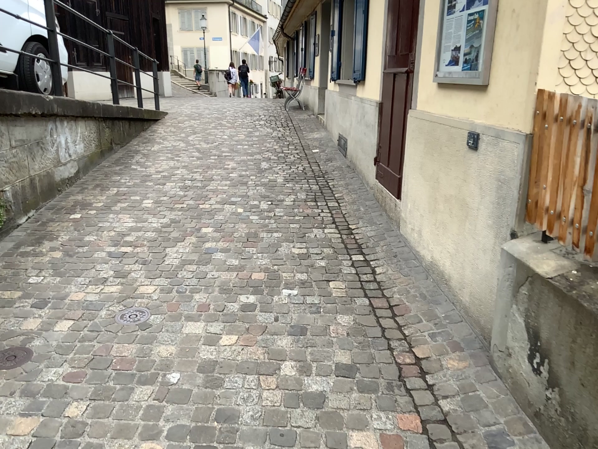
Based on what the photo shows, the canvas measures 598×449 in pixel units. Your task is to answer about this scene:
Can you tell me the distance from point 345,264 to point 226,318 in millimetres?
1024

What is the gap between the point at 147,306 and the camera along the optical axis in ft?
9.25

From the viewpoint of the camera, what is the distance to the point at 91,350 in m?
2.40

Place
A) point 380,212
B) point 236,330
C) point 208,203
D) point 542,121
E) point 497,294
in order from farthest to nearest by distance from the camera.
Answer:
point 208,203, point 380,212, point 236,330, point 497,294, point 542,121

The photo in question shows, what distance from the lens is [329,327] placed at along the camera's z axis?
2.64 meters

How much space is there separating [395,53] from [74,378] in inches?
129

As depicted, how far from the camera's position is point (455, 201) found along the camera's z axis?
2.79 m

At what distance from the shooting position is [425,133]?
3307mm

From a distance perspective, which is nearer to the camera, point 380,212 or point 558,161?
point 558,161

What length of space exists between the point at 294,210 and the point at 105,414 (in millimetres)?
2720

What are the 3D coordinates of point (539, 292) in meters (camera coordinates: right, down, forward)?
(0.93, 0.26, 1.88)

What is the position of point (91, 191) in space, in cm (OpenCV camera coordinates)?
(-201, -33, 491)

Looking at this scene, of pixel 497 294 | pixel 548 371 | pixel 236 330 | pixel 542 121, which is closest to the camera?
pixel 548 371

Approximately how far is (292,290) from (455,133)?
4.32 feet

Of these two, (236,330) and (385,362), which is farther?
(236,330)

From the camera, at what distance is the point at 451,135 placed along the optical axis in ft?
9.36

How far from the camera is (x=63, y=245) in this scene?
3.60m

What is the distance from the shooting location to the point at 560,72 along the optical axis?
1944mm

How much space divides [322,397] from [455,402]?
1.84 ft

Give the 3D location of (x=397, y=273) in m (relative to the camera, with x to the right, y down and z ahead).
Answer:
(0.67, 0.32, 3.23)

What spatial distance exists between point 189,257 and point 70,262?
2.58ft

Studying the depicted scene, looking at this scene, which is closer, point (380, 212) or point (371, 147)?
point (380, 212)

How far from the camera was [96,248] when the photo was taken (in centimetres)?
358
